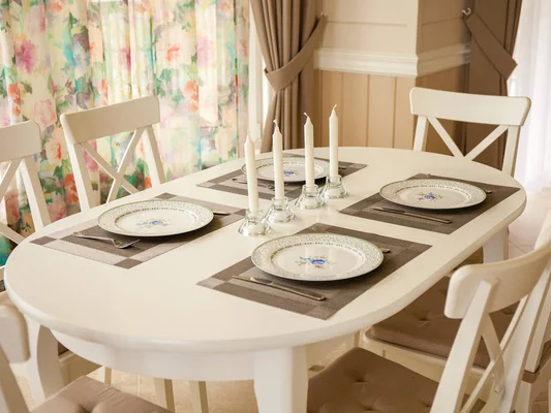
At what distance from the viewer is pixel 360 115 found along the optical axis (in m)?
3.66

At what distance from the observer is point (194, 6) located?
3563 millimetres

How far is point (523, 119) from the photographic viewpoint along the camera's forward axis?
2606 mm

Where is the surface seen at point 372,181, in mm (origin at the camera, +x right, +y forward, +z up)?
(278, 2250, 73)

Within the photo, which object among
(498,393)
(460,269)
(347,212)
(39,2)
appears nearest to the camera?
(460,269)

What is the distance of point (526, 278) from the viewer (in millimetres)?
1354

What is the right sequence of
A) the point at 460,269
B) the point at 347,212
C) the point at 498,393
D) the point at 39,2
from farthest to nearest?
the point at 39,2 → the point at 347,212 → the point at 498,393 → the point at 460,269

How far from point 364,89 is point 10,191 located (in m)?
1.61

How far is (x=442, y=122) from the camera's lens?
3806 mm

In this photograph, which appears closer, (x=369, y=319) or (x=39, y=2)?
(x=369, y=319)

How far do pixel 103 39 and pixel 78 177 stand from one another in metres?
1.17

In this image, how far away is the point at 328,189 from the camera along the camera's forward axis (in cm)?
210

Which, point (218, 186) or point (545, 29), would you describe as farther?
point (545, 29)

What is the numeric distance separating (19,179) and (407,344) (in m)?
1.91

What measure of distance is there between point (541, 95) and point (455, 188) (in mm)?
2803

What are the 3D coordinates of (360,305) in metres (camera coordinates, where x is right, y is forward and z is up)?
(0.16, 1.47, -0.18)

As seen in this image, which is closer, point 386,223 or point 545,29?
point 386,223

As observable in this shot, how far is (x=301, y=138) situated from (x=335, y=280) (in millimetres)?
2278

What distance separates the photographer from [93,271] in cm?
165

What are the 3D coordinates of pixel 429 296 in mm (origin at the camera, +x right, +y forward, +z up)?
(423, 2153, -248)

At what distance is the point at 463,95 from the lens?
272cm

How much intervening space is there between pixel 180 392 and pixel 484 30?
7.53ft

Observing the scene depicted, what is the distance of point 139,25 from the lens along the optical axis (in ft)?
11.2
